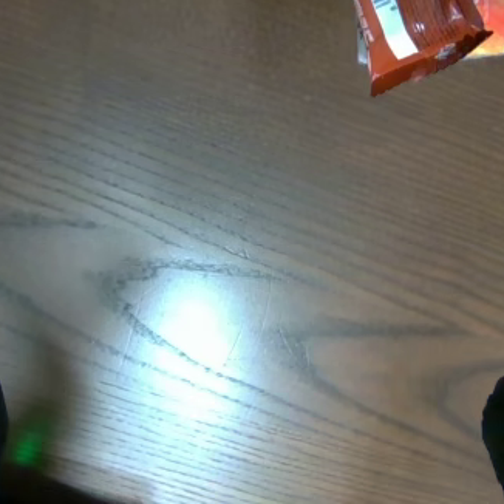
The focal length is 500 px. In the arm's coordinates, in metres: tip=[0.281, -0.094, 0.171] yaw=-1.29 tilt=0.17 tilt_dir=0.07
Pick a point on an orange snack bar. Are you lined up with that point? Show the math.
Orange snack bar: pixel (422, 30)
Spot straight below the gripper: (229, 192)
Error right in the picture: about 0.076 m
Error up in the picture: about 0.078 m
Picture right, in the arm's axes = (cos(yaw), sin(yaw)) = (cos(-1.29), sin(-1.29)) = (0.277, -0.961)
Picture up, in the arm's axes = (-sin(yaw), cos(yaw)) = (0.961, 0.277)
Move = error right * picture right + error up * picture up = 0.076 * (0.277, -0.961) + 0.078 * (0.961, 0.277) = (0.096, -0.051) m
New position = tip + move = (0.281, -0.094) + (0.096, -0.051) = (0.377, -0.145) m
Length of the move = sqrt(0.096^2 + (-0.051)^2) = 0.109 m
Lined up (within 0.02 m)? 0.109 >= 0.02, so no
